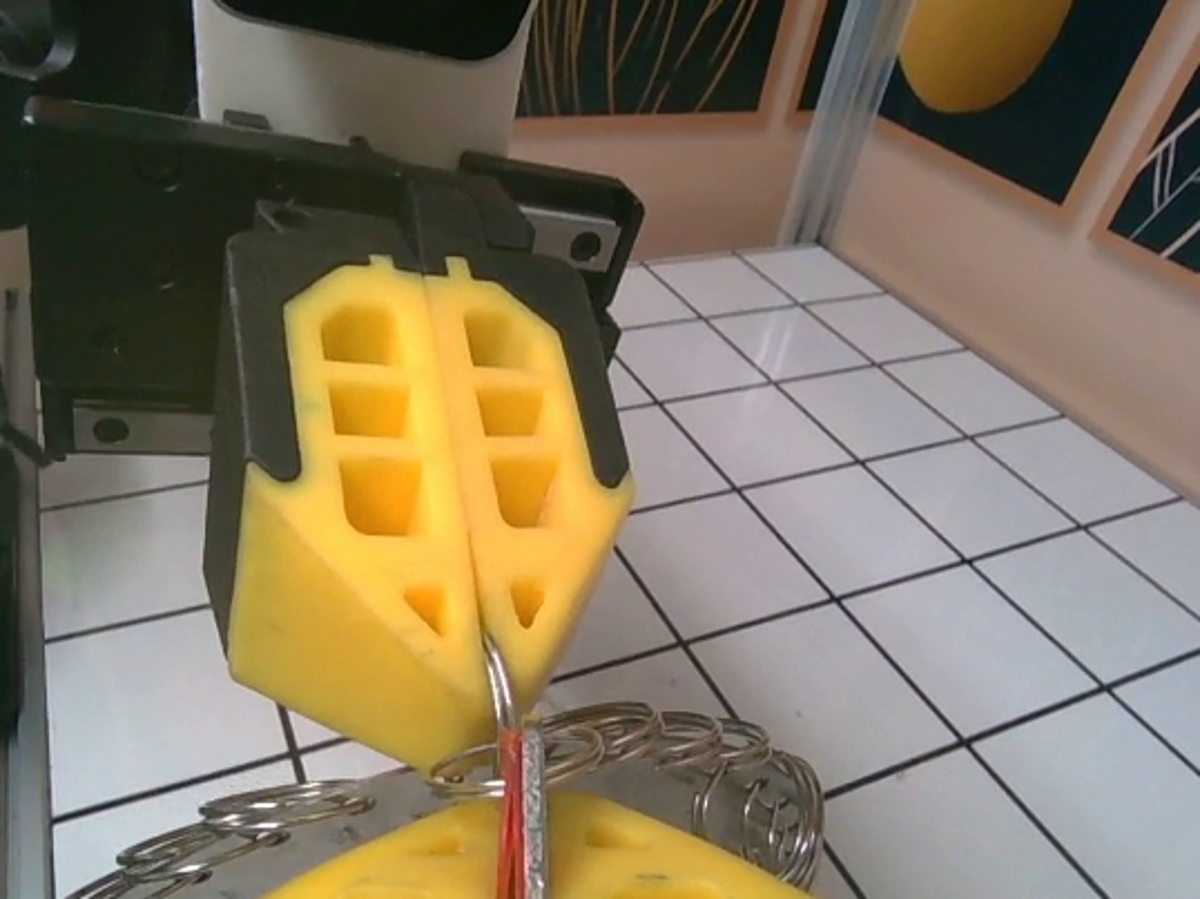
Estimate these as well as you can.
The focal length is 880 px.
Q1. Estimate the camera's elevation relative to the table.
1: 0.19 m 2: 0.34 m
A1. 2

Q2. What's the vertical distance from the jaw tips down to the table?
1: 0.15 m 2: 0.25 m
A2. 2

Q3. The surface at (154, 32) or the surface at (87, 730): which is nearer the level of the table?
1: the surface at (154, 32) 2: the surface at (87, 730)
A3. 2

